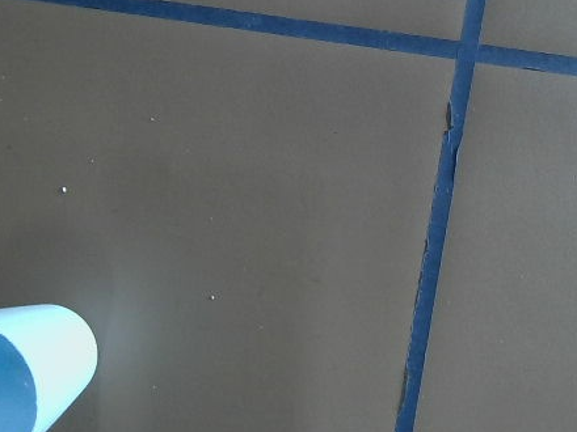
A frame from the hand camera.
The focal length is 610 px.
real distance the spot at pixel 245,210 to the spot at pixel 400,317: 10.6cm
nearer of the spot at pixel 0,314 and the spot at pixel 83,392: the spot at pixel 0,314
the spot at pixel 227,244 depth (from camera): 34.8cm
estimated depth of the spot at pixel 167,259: 35.3cm
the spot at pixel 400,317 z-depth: 33.7cm
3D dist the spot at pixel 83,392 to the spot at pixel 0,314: 8.2cm
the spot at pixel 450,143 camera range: 33.0cm
